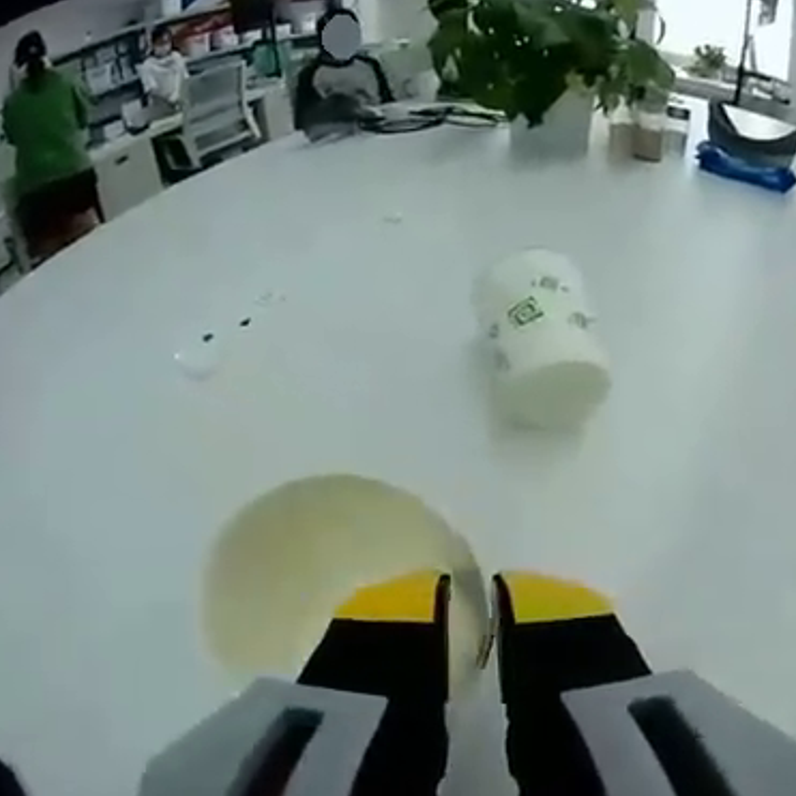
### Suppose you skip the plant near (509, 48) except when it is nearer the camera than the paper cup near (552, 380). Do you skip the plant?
yes

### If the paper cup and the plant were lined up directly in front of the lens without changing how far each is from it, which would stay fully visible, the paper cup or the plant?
the paper cup

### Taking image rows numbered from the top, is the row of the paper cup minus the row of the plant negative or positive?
positive

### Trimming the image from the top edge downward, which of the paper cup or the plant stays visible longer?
the paper cup

